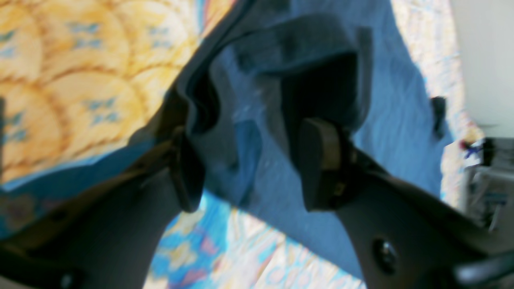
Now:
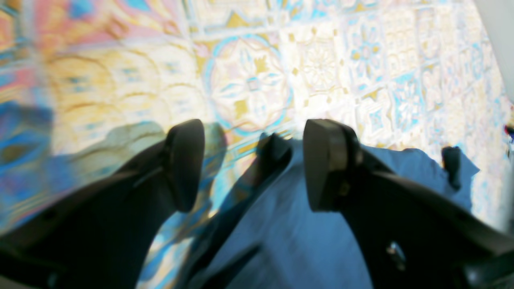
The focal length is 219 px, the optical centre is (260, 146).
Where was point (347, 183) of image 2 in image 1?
on the gripper
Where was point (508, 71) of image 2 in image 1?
[471, 94]
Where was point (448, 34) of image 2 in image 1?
[440, 44]
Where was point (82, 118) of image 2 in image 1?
out of view
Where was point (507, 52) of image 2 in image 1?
[473, 76]
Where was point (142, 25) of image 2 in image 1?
out of view
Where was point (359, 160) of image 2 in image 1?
on the gripper
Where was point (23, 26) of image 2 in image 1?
out of view
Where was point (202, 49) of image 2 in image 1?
out of view
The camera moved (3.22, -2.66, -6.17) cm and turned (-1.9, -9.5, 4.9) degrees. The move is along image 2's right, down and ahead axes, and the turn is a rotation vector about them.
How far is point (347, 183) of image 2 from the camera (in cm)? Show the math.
Match in image 1: it moves with the camera, so can't triangulate
Estimated depth ≈ 8.5 cm
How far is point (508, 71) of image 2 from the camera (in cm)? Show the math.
Match in image 1: (471, 94)
Lens distortion: too large to triangulate
Estimated depth ≈ 61.5 cm
